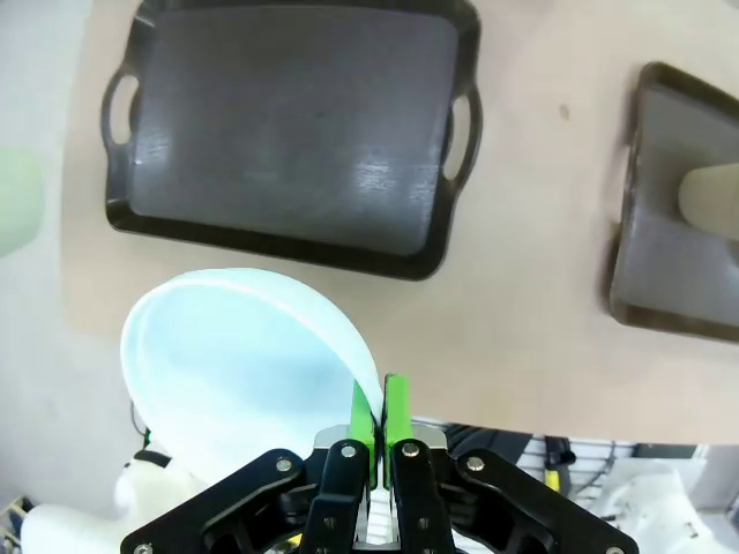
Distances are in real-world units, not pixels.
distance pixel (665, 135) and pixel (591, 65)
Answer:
about 11.3 cm
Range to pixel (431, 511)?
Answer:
about 8.3 cm
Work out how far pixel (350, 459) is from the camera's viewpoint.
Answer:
about 10.1 cm
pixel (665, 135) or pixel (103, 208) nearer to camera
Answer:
pixel (665, 135)
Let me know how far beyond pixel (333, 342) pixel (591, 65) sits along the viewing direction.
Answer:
about 23.1 cm
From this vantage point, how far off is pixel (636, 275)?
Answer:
about 39.6 cm
